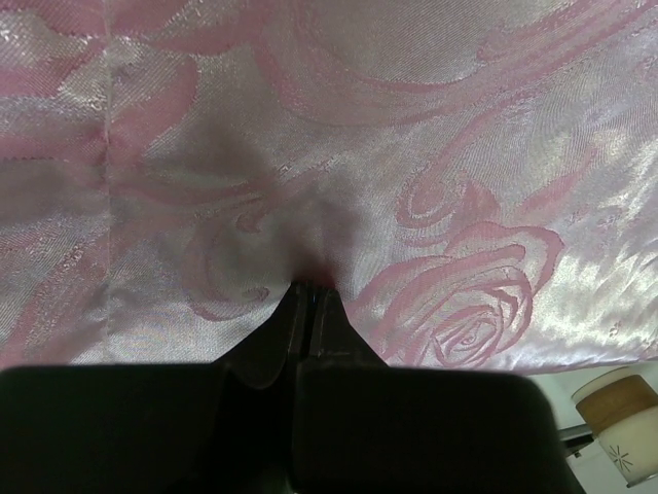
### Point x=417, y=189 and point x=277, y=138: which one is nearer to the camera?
Point x=277, y=138

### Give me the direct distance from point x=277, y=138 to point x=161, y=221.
About 1.5 inches

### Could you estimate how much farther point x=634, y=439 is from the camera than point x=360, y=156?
About 9.8 inches

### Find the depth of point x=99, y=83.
About 3.2 inches

